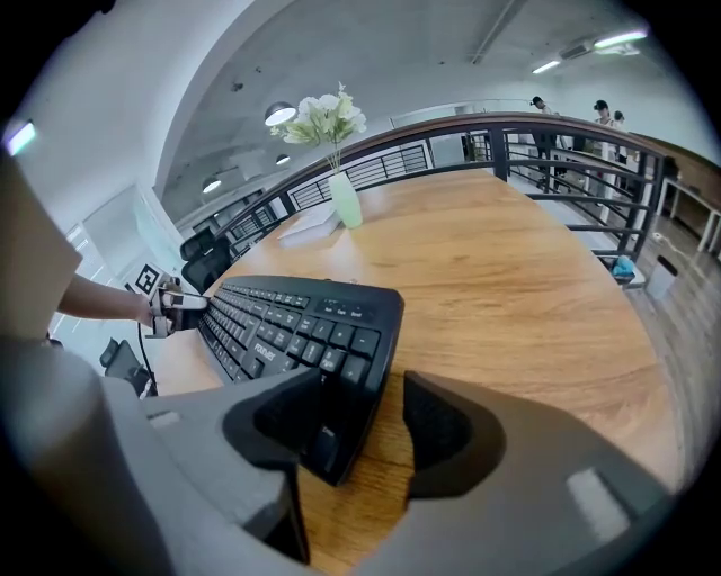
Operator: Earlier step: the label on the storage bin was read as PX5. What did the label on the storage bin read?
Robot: The label on the storage bin read PX5.
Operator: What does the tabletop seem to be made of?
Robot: Wood
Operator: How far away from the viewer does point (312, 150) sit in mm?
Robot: About 4586 millimeters
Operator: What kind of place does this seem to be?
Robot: An indoor office or workspace
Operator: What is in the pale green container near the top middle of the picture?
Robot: White flowers
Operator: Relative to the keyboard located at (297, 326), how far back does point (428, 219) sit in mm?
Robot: About 182 millimeters
